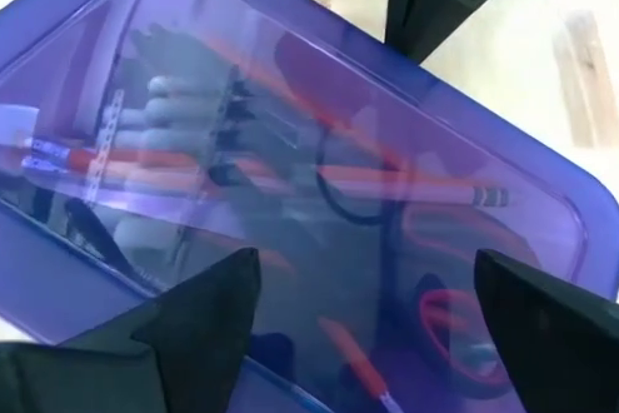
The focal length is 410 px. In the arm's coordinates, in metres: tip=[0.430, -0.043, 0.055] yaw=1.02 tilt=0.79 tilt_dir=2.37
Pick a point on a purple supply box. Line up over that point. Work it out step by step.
Purple supply box: at (188, 124)
Where the gripper would land: (338, 293)
Error right in the image ~ -0.059 m
Error up in the image ~ 0.061 m
Image right, in the arm's axes = (cos(yaw), sin(yaw)) = (cos(1.02), sin(1.02)) = (0.523, 0.852)
Image up, in the arm's axes = (-sin(yaw), cos(yaw)) = (-0.852, 0.523)
Move = error right * image right + error up * image up = -0.059 * (0.523, 0.852) + 0.061 * (-0.852, 0.523) = (-0.083, -0.018) m
Goal = tip + move = (0.430, -0.043) + (-0.083, -0.018) = (0.347, -0.061) m
Length of the move = sqrt((-0.083)**2 + (-0.018)**2) = 0.085 m
Lined up before moving (within 0.02 m)? 0.085 >= 0.02, so no
